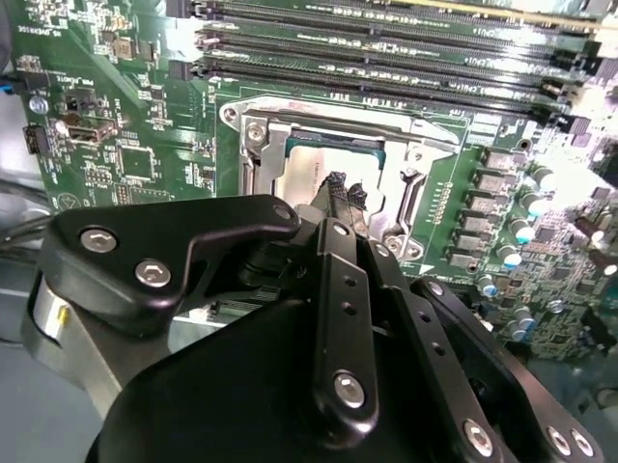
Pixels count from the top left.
[request] Find the distance between the surface at column 393, row 155 and the camera.
[reply] 16 cm
[request] How far is the surface at column 360, row 388 from where the picture was taken?
[reply] 6 cm
[request] which of the surface at column 192, row 177 and the surface at column 351, row 345 does the camera see from farther away
[reply] the surface at column 192, row 177
[request] How much distance separates the camera from the surface at column 36, row 220?
[reply] 22 cm
[request] I'd like the distance from the camera to the surface at column 261, row 176.
[reply] 17 cm
